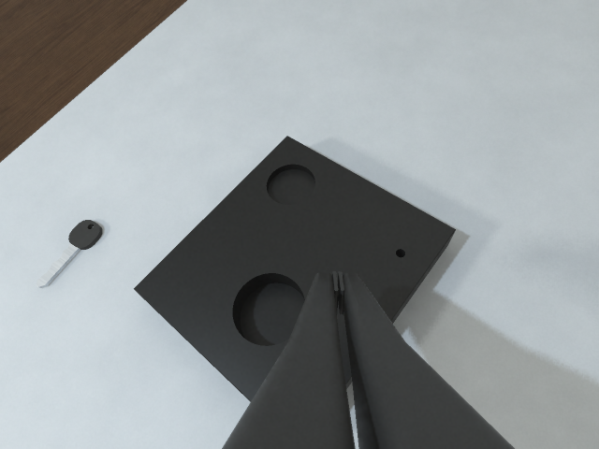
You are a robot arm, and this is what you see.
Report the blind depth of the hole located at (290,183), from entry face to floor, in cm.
approx. 0.5 cm

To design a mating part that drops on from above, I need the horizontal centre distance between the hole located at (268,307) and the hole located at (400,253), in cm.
approx. 7.3 cm

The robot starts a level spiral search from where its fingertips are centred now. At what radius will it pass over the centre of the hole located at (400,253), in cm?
approx. 4.5 cm

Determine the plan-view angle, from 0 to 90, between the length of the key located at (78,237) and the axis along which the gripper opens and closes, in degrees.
approx. 60 deg

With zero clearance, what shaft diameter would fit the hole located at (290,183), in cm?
approx. 2.9 cm

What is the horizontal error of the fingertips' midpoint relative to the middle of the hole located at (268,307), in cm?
approx. 3.5 cm

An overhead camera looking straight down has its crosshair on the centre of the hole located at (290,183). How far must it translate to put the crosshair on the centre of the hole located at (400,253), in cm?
approx. 7.5 cm

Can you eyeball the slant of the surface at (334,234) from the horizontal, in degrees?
approx. 0 deg

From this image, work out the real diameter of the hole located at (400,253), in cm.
approx. 0.5 cm

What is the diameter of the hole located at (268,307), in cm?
approx. 3.7 cm

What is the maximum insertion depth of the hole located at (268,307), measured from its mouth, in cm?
approx. 1.5 cm

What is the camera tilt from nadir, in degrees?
approx. 30 deg

